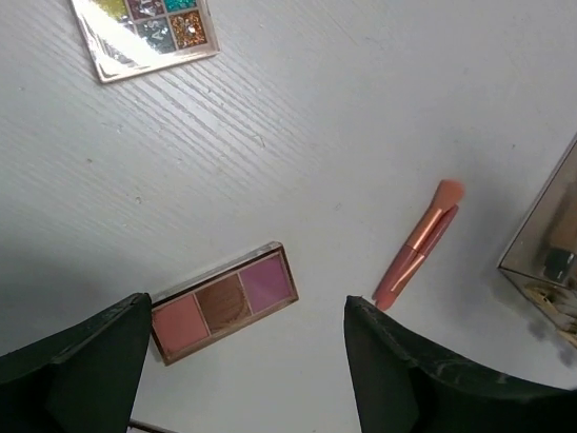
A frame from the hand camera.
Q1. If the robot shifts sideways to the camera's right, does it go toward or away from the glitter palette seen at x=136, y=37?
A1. away from

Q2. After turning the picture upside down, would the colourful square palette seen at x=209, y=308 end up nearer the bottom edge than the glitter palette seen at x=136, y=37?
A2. no

